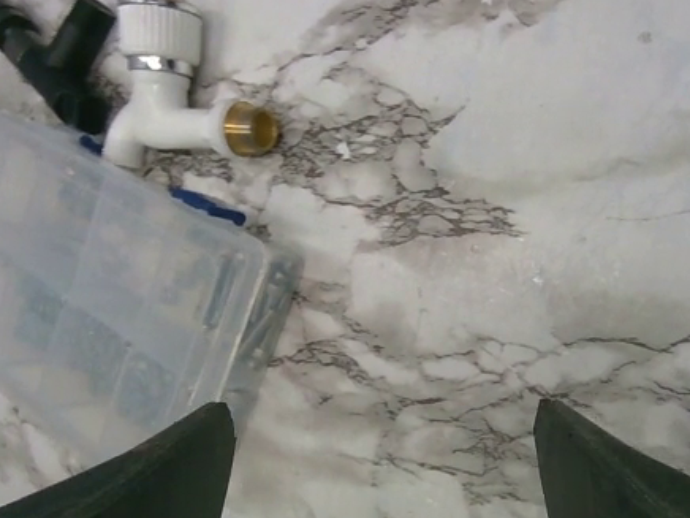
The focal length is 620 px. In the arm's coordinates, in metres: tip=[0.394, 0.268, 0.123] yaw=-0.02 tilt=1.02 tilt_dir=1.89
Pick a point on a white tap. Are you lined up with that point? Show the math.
White tap: pixel (170, 60)
Going straight down, the gripper lands at: (520, 396)
Gap right in the image ≈ -0.160 m
Gap up in the image ≈ 0.161 m
Image right, in the arm's axes = (cos(yaw), sin(yaw)) = (cos(-0.02), sin(-0.02)) = (1.000, -0.020)
Image up, in the arm's axes = (-sin(yaw), cos(yaw)) = (0.020, 1.000)
Move = gap right × image right + gap up × image up = -0.160 × (1.000, -0.020) + 0.161 × (0.020, 1.000) = (-0.157, 0.164) m
New position = tip + move = (0.394, 0.268) + (-0.157, 0.164) = (0.237, 0.432) m
Distance to move = √((-0.157)² + 0.164²) = 0.227 m
Lined up (within 0.02 m)? 0.227 ≥ 0.02, so no
